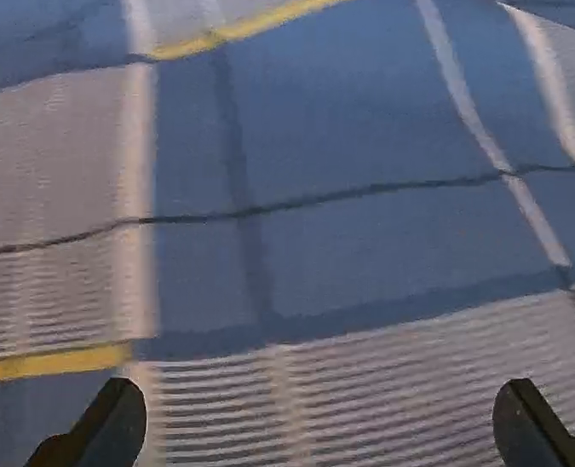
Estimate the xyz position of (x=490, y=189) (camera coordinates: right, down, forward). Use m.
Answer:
(0.069, -0.015, 0.169)

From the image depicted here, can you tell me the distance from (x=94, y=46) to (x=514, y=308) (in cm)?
22.1

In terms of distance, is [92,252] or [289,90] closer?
[92,252]

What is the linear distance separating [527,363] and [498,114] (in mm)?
106

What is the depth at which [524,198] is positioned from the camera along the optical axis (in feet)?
0.543

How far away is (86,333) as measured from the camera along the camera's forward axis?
0.455ft

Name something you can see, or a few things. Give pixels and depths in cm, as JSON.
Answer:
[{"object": "blue checked cloth", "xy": [373, 172], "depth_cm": 17.5}]

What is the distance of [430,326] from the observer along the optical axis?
0.137m

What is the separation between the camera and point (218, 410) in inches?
4.87

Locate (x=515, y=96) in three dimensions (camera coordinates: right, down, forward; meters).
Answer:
(0.091, -0.055, 0.192)

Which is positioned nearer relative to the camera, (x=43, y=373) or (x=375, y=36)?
(x=43, y=373)

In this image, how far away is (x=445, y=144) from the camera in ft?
0.604

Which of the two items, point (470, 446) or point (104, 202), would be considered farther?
point (104, 202)

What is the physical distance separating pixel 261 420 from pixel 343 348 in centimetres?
2.9

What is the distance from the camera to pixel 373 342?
0.442 feet

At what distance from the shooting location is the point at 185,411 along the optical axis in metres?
0.123

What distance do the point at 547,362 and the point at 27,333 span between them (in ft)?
0.486

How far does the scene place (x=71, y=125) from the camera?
0.656 feet
